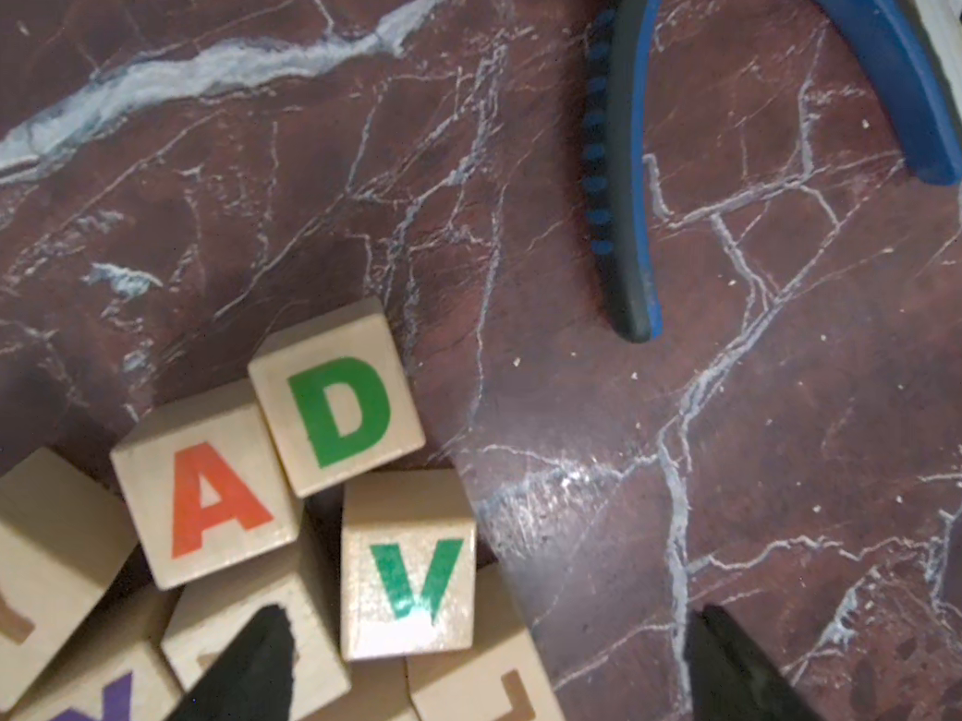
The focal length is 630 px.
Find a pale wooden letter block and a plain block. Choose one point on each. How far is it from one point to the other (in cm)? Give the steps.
Pale wooden letter block: at (198, 466), depth: about 12.7 cm
Plain block: at (31, 551), depth: about 12.2 cm
Offset in the image plane: about 3.4 cm
Depth offset = 12.7 - 12.2 = 0.5 cm
Distance = sqrt(offset in the image plane^2 + depth offset^2) = sqrt(3.4^2 + 0.5^2) = 3.4 cm
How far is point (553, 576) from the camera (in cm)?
17.9
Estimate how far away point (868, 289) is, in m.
0.193
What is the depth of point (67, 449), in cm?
14.9
